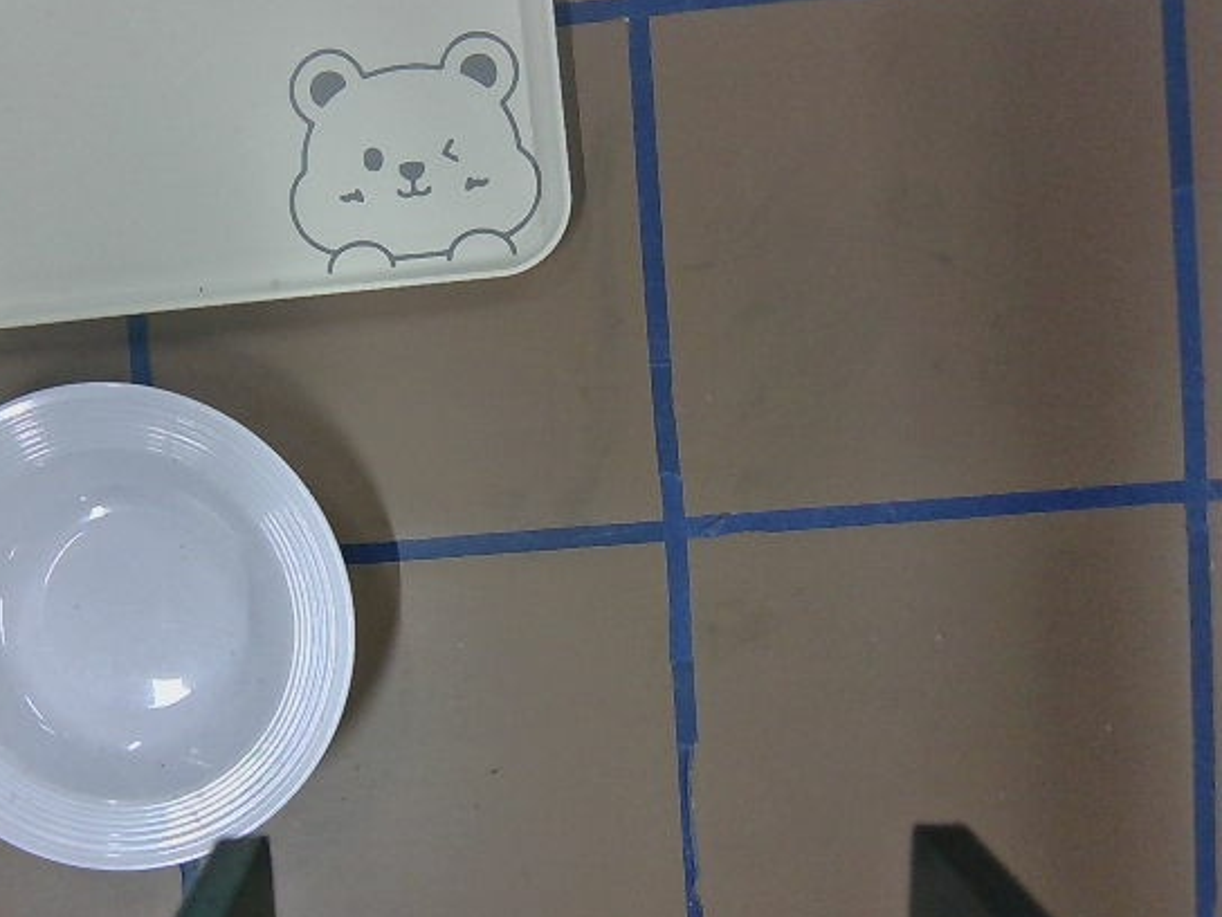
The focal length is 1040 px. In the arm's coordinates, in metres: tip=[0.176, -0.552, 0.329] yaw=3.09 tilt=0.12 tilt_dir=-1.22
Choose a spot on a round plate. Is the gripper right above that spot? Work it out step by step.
Round plate: at (111, 616)
Going straight down, the gripper lands at: (570, 597)
Offset right in the image ~ -0.219 m
Offset up in the image ~ -0.004 m
Image right, in the arm's axes = (cos(yaw), sin(yaw)) = (cos(3.09), sin(3.09)) = (-0.999, 0.052)
Image up, in the arm's axes = (-sin(yaw), cos(yaw)) = (-0.052, -0.999)
Move = offset right * image right + offset up * image up = -0.219 * (-0.999, 0.052) + (-0.004) * (-0.052, -0.999) = (0.219, -0.007) m
New position = tip + move = (0.176, -0.552) + (0.219, -0.007) = (0.395, -0.559) m
Distance to move = sqrt(0.219**2 + (-0.007)**2) = 0.219 m
Lined up (within 0.02 m)? 0.219 >= 0.02, so no
